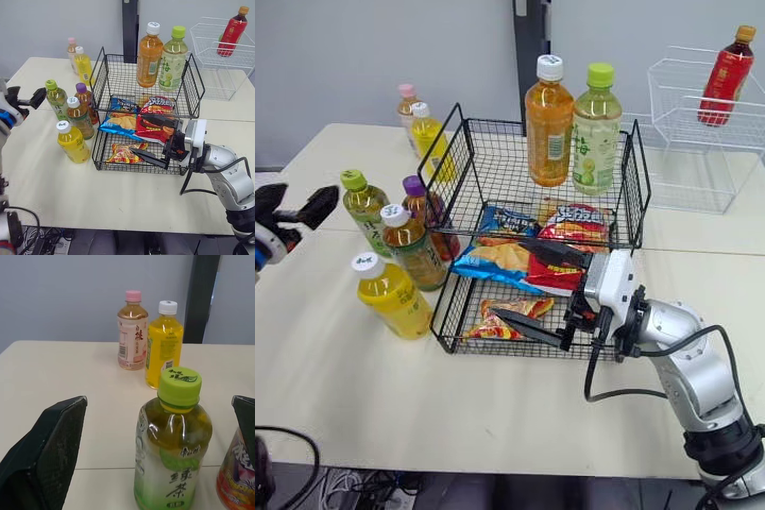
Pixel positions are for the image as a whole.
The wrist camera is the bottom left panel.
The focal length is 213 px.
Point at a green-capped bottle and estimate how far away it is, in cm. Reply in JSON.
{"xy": [172, 441], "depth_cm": 15.1}
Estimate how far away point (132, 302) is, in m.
0.398
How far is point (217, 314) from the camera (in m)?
0.727
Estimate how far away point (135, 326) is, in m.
0.405
